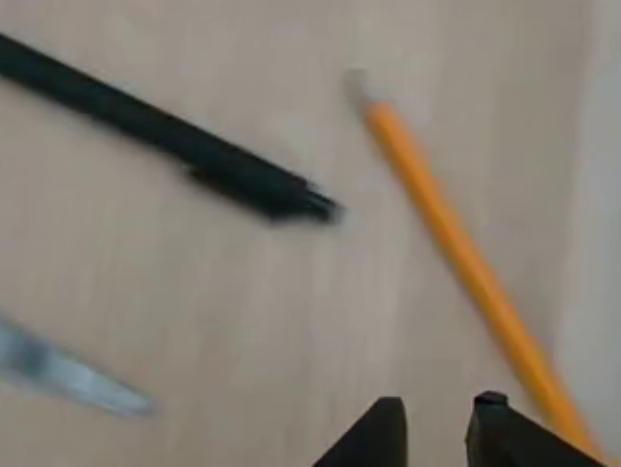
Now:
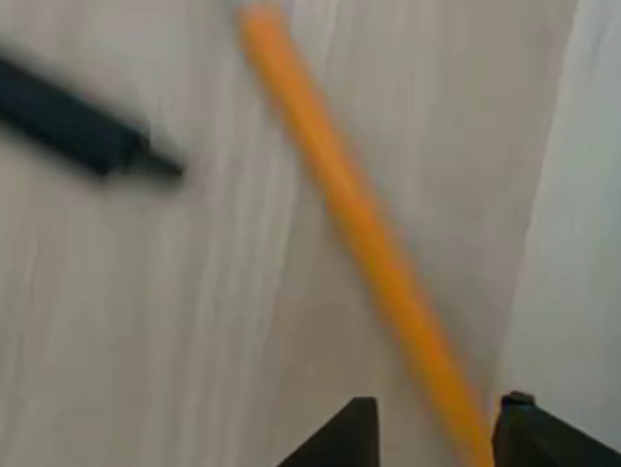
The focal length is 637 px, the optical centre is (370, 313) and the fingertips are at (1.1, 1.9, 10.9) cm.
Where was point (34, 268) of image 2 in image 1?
[228, 283]
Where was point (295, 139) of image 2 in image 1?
[406, 186]
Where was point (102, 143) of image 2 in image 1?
[279, 193]
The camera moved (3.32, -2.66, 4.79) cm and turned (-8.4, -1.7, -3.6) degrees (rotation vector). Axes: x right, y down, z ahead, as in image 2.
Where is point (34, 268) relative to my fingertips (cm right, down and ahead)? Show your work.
Same point in image 1: (228, 283)
Lens distortion: small
Corrected for the turn = (228, 283) rotated by (8.4, 1.7, 3.6) degrees = (250, 180)
Parallax in x = 250 − 34 = 216 px
Pixels from centre = 250 − 370 = -120 px
Depth = (focal length × move right − pixels from centre × move ahead) ÷ parallax = (637 × 3.32 − (-120) × 4.79) ÷ 216 = (2114.84 − (-574.8)) ÷ 216 = 2689.64 ÷ 216 = 12.5 cm
Right of the camera = (x − centre x) × depth ÷ focal length = (34 − 370) × 12.5 ÷ 637 = -6.6 cm
Down from the camera = (y − centre y) × depth ÷ focal length = (268 − 313) × 12.5 ÷ 637 = -0.9 cm
Offset = (right, down, depth) − fingertips = (-6.6, -0.9, 12.5) − (1.1, 1.9, 10.9) = (-7.7, -2.8, 1.6) cm
Between the fingers? no
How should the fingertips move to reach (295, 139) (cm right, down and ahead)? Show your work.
Same point in image 1: (406, 186)
Lens distortion: small
Corrected for the turn = (406, 186) rotated by (8.4, 1.7, 3.6) degrees = (438, 88)
Parallax in x = 438 − 295 = 143 px
Pixels from centre = 438 − 370 = 68 px
Depth = (focal length × move right − pixels from centre × move ahead) ÷ parallax = (637 × 3.32 − 68 × 4.79) ÷ 143 = (2114.84 − 325.72) ÷ 143 = 1789.12 ÷ 143 = 12.5 cm
Right of the camera = (x − centre x) × depth ÷ focal length = (295 − 370) × 12.5 ÷ 637 = -1.5 cm
Down from the camera = (y − centre y) × depth ÷ focal length = (139 − 313) × 12.5 ÷ 637 = -3.4 cm
Offset = (right, down, depth) − fingertips = (-1.5, -3.4, 12.5) − (1.1, 1.9, 10.9) = (-2.6, -5.3, 1.6) cm
Between the fingers? no
